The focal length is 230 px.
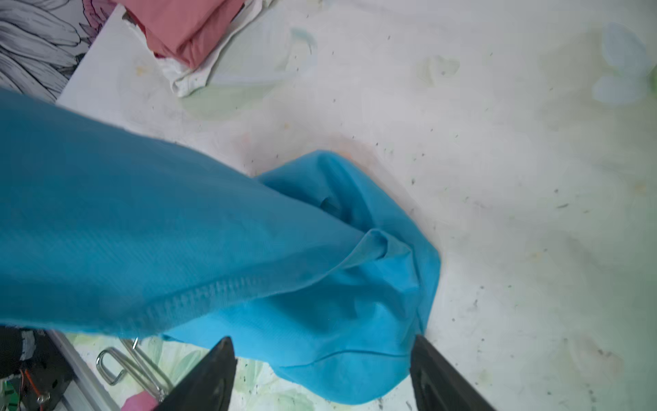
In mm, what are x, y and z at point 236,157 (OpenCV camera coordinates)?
(-116, -72, 310)

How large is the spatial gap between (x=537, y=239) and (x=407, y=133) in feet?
0.519

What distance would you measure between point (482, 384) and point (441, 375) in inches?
7.76

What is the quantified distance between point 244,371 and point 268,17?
44.4 cm

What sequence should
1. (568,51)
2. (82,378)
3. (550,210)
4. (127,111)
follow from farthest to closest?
(127,111)
(82,378)
(568,51)
(550,210)

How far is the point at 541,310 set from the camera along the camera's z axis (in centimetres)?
20.6

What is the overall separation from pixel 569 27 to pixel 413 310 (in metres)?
0.322

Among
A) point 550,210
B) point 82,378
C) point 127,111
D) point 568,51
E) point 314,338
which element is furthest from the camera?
point 127,111

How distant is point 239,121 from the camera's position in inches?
12.58

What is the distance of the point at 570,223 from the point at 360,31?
307mm

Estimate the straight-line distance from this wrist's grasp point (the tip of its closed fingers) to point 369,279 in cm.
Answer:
12.6

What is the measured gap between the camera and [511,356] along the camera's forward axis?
205 mm

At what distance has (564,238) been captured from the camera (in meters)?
0.212

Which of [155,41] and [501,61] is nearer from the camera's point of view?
[501,61]

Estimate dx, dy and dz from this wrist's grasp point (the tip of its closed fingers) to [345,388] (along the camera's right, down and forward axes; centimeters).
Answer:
(2.0, 9.2, 10.7)

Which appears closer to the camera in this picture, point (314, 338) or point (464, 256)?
point (314, 338)

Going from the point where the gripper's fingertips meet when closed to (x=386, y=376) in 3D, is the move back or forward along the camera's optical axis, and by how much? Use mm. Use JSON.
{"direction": "forward", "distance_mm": 112}

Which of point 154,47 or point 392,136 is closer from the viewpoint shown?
point 392,136

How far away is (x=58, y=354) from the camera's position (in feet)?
1.035

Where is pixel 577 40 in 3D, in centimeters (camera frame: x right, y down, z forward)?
(26.6, -17.0, 24.0)

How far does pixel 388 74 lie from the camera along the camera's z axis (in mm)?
282

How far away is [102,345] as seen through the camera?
1.004ft

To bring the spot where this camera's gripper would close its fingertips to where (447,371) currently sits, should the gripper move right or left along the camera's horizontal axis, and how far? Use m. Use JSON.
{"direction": "right", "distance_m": 0.039}

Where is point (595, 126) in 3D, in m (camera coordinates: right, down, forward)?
(0.264, -0.080, 0.222)

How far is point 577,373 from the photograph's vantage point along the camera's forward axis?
0.633 feet

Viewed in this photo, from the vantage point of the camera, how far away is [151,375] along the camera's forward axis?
28.0 centimetres

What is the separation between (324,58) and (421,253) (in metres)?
0.261
